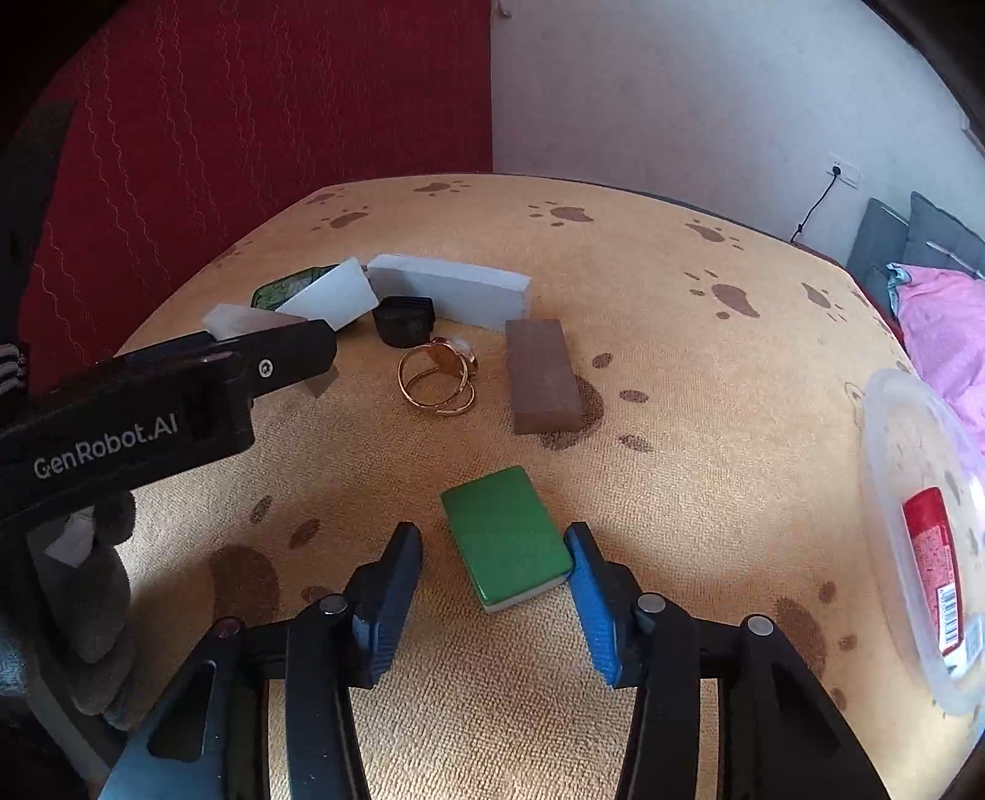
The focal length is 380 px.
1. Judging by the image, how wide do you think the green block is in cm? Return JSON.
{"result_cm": 3}
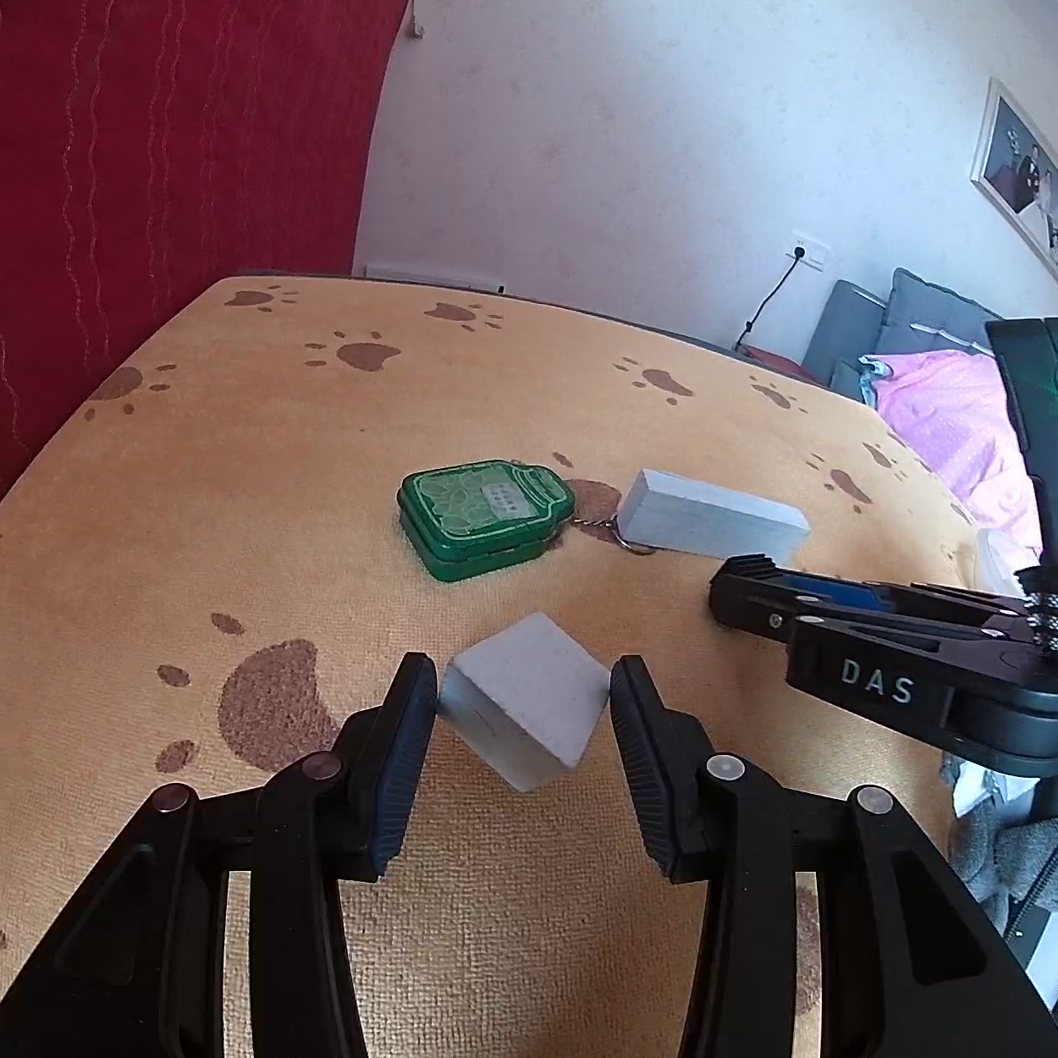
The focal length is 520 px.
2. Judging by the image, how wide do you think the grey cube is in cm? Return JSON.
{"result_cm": 4}
